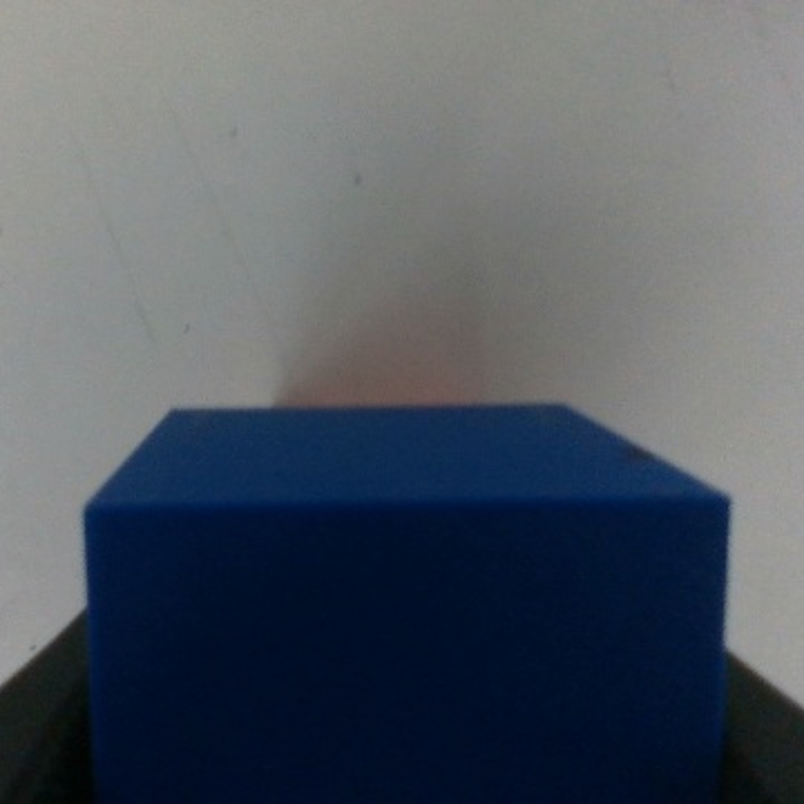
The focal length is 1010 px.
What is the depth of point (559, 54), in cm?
23.1
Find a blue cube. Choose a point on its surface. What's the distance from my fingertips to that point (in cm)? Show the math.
Where the fingertips would meet: at (369, 679), depth ~ 11.9 cm
Blue cube: at (407, 584), depth ~ 10.1 cm
Ahead = object depth - fingertip depth = 10.1 - 11.9 = -1.8 cm
Right of the fingertips ~ 0.3 cm
Down from the fingertips ~ -1.4 cm
Total distance = sqrt(ahead**2 + right**2 + down**2) = sqrt((-1.8)**2 + 0.3**2 + (-1.4)**2) = 2.3 cm
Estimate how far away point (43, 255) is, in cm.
22.6
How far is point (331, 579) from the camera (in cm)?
10.1
